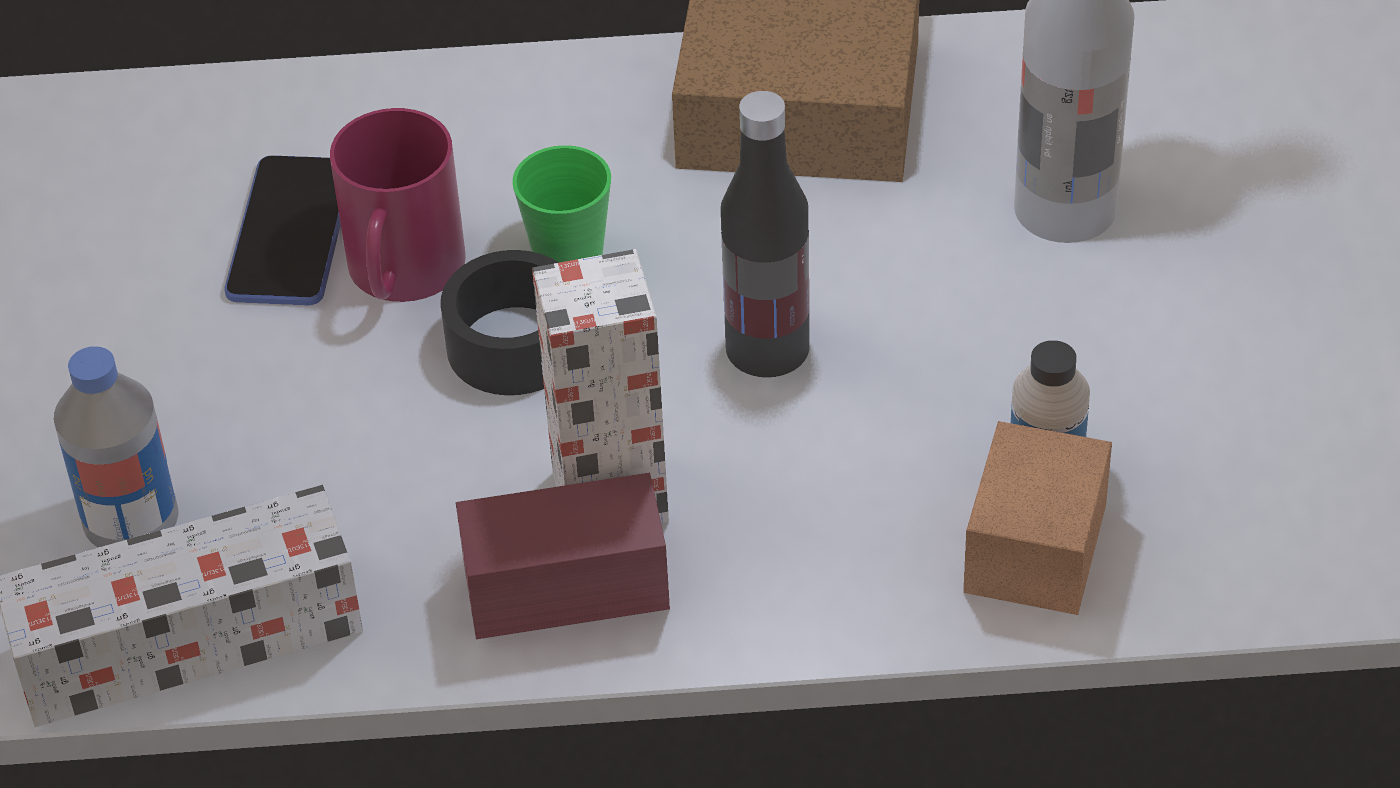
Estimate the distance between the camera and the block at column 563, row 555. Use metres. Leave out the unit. 2.03
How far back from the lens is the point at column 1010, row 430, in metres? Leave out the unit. 2.09
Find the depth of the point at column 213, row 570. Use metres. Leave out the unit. 2.02
